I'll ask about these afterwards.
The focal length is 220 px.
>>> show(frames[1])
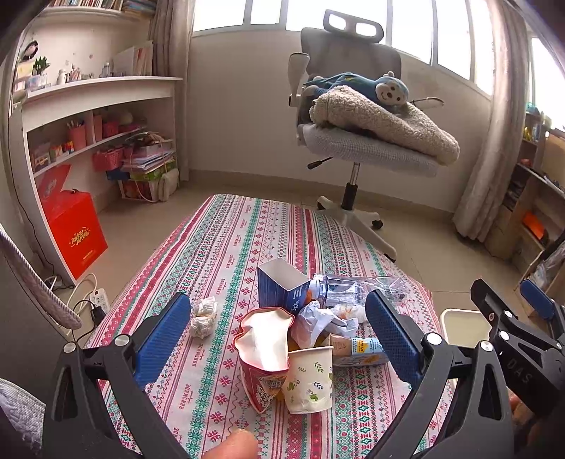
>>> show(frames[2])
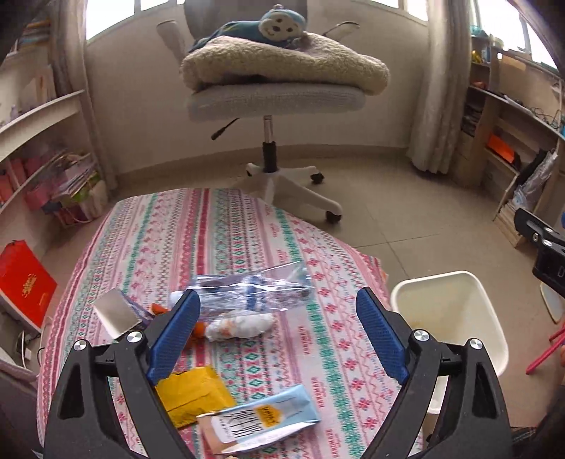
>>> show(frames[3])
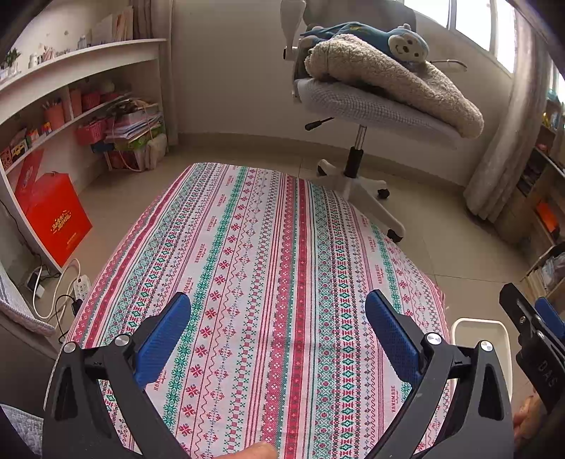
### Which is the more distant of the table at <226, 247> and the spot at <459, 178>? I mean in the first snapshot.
spot at <459, 178>

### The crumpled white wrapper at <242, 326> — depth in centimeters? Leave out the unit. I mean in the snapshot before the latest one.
24.9

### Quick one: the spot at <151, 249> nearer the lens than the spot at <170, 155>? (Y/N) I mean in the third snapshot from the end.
Y

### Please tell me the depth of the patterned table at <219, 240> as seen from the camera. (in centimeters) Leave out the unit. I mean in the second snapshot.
39.3

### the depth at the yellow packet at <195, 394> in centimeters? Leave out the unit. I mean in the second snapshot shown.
18.5

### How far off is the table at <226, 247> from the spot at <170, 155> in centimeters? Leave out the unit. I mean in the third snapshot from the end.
101.7

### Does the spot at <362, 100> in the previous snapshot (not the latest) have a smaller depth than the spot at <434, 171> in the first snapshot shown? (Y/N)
Y

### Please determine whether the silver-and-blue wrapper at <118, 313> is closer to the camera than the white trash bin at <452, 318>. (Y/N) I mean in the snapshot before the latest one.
Y

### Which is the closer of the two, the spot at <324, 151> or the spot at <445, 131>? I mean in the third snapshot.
spot at <445, 131>

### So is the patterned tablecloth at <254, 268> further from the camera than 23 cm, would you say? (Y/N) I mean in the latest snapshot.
Y

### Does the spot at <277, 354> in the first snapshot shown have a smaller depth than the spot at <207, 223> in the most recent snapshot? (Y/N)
Y

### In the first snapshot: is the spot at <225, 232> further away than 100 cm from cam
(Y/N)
N

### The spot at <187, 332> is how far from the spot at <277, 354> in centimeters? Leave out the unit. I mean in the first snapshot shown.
16.7

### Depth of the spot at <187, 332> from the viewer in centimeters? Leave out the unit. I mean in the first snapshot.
30.1

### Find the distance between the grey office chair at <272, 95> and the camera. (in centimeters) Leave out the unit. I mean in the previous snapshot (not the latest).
39.7

